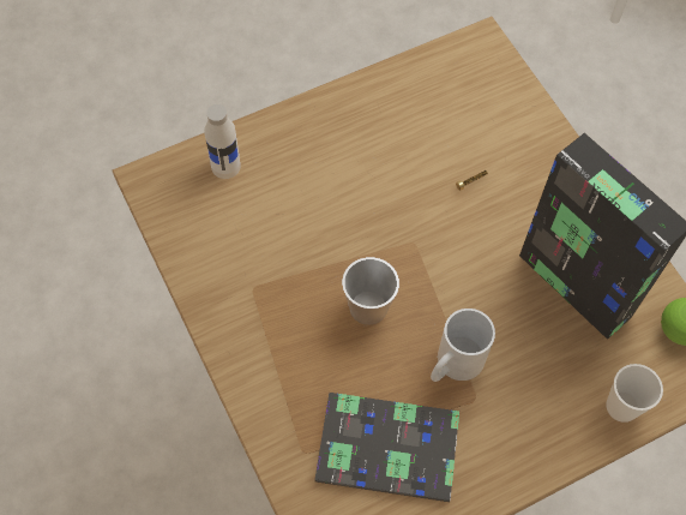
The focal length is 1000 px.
Q: From this vantage point, how far off is the cup near (635,391)? In feet, please. Format: JSON
A: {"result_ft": 4.8}
Q: Estimate the distance from the camera to the book near (387,447). In feet, please. Format: JSON
A: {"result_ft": 4.6}
Q: Guess how far the mug near (467,339) is from the lens. In feet, please. Format: JSON
A: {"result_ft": 4.9}
Q: So how far away from us is the bottle near (222,143) in this picture? In feet, please. Format: JSON
A: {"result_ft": 5.0}
Q: is the spot at pixel (645,471) more distant from the lens than the spot at pixel (328,6)
Format: JSON
A: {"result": false}
Q: Can you estimate how far the spot at pixel (351,305) is from the spot at pixel (645,471)? In feet, please. Format: JSON
A: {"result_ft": 3.8}
